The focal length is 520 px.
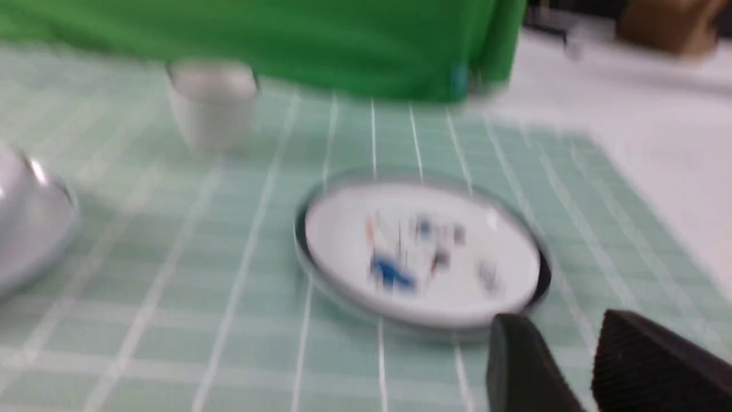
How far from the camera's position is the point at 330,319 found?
0.332 metres

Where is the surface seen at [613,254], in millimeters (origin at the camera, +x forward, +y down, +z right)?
(447, 34, 203)

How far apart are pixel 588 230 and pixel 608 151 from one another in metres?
0.200

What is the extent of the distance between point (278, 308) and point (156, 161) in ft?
0.678

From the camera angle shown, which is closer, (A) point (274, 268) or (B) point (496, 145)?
(A) point (274, 268)

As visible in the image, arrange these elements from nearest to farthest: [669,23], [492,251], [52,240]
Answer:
[52,240] → [492,251] → [669,23]

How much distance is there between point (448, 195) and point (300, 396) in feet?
0.772

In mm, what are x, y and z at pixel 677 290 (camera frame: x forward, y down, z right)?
(419, 60, 242)

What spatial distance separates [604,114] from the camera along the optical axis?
73.4cm

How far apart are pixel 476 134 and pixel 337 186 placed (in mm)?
243

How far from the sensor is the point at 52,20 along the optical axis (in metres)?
0.608

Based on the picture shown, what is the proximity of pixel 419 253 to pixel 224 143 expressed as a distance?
214 millimetres

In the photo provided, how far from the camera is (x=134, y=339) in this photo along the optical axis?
0.295m

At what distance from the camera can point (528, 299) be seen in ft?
1.148

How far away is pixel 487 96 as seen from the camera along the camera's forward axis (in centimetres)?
71.4

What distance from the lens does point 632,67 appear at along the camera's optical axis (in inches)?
37.41

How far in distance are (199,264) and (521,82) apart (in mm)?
599

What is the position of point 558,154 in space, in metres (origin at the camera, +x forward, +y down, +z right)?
(0.599, -0.070, 0.209)

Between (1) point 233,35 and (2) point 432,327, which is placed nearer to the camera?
(2) point 432,327

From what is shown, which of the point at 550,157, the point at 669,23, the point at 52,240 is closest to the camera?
the point at 52,240

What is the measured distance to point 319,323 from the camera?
0.328 m

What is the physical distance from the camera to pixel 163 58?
0.632m

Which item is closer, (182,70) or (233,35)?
(182,70)
